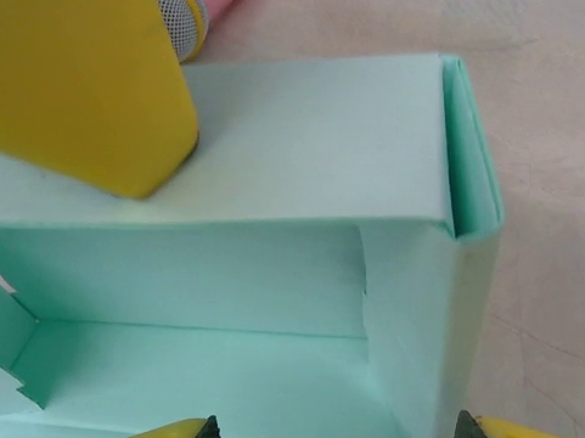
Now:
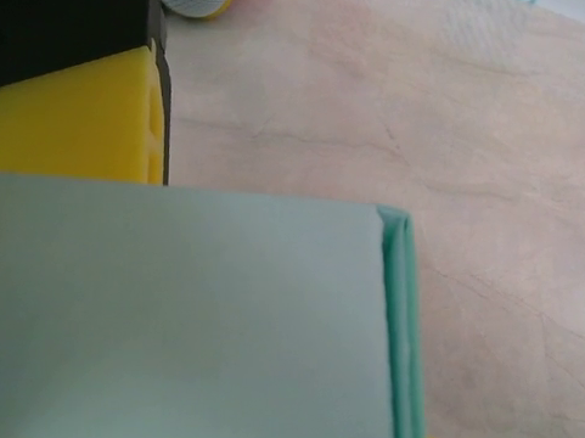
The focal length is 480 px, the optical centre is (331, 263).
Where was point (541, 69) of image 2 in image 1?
[536, 36]
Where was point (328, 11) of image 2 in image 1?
[305, 24]
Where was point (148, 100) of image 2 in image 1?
moved
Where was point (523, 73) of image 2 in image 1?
[515, 45]
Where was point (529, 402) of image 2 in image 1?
out of view
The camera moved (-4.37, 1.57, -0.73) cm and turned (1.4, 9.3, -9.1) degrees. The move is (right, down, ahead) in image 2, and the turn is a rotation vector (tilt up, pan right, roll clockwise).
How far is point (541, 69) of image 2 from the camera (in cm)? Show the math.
In image 1: (536, 36)
Lens distortion: small
With the camera's turn undone = (536, 36) rotated by (-1.4, -9.3, 9.1) degrees = (477, 90)
Shift in x = 477 - 541 = -64 px
Pixels from centre = 477 - 331 = 146 px
Depth = (focal length * move right - pixels from centre * move ahead) / shift = (480 * (-4.37) - 146 * (-0.73)) / (-64) = (-2097.6 - (-106.58)) / (-64) = -1991.02 / (-64) = 31.1 cm
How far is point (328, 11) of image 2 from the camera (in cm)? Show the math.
In image 1: (305, 24)
Lens distortion: small
With the camera's turn undone = (305, 24) rotated by (-1.4, -9.3, 9.1) degrees = (264, 28)
Shift in x = 264 - 328 = -64 px
Pixels from centre = 264 - 331 = -67 px
Depth = (focal length * move right - pixels from centre * move ahead) / shift = (480 * (-4.37) - (-67) * (-0.73)) / (-64) = (-2097.6 - 48.91) / (-64) = -2146.51 / (-64) = 33.5 cm
